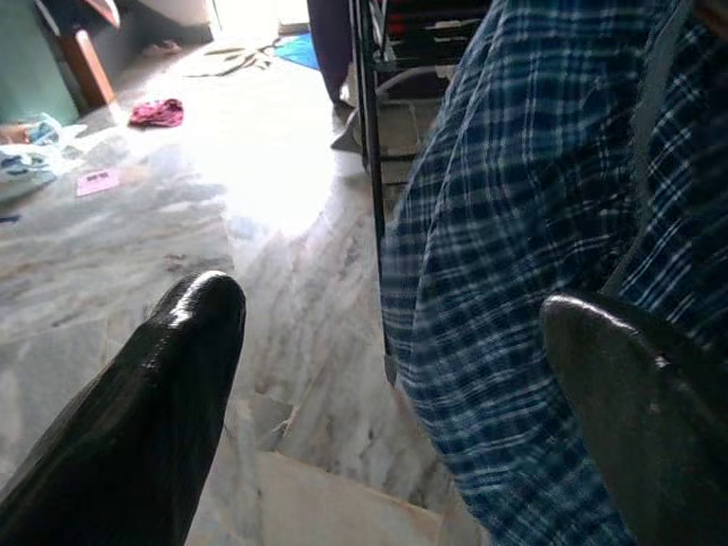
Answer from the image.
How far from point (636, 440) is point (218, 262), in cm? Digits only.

118.7

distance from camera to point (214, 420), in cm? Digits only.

8.2

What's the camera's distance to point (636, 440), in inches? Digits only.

2.8

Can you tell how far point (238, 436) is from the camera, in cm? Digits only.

84.9

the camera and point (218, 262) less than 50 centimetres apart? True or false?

False

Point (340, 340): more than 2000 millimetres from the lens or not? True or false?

False

